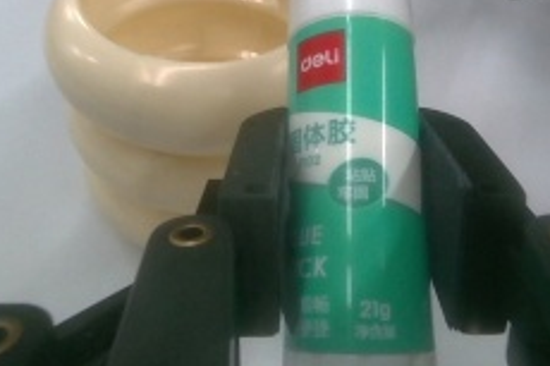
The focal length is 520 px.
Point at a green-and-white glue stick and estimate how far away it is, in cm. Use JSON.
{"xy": [359, 357], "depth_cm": 6.6}
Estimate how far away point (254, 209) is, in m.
0.07
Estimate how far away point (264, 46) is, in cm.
22.8
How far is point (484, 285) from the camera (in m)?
0.07
